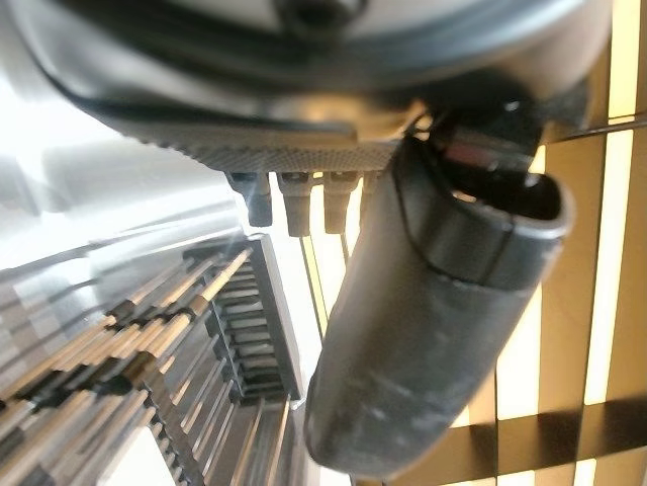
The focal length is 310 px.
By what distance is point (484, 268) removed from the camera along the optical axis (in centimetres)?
4.4

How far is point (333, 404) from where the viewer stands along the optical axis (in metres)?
0.07

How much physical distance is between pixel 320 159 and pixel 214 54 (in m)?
0.04

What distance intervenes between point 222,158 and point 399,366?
65 millimetres

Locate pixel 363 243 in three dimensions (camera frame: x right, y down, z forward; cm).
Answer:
(0.5, -0.3, 5.7)

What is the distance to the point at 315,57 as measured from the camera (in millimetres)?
43

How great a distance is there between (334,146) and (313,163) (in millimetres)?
17

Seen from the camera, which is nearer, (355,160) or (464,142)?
(464,142)

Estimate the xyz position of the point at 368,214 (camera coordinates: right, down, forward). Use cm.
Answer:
(0.6, -0.8, 5.8)

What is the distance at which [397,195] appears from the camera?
0.162 ft

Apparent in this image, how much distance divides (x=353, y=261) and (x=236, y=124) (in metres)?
0.03

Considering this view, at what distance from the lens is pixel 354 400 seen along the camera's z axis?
62 mm

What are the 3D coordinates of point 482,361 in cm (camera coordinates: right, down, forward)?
(2.5, 1.8, 5.3)

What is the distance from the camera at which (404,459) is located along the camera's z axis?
0.07 m

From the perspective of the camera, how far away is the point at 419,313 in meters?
0.05

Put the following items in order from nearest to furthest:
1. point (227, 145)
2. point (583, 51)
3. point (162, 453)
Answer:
point (583, 51)
point (227, 145)
point (162, 453)

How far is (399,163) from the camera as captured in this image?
5.1cm

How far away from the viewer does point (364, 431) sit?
63 millimetres

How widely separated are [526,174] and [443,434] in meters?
0.05

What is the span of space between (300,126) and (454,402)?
58mm

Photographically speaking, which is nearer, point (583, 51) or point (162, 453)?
point (583, 51)

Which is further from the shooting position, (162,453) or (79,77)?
(162,453)

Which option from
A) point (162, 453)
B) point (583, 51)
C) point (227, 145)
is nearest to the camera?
point (583, 51)
